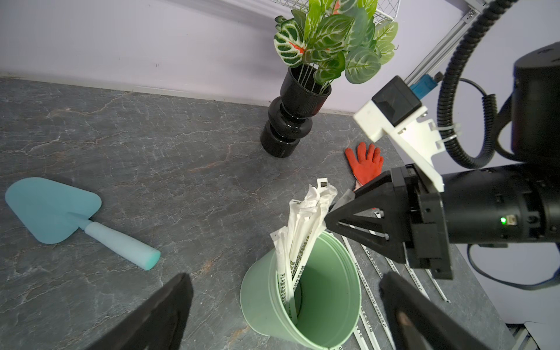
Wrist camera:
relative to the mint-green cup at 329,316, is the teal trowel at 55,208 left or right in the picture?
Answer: left
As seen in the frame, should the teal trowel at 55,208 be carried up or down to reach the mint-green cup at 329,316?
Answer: down
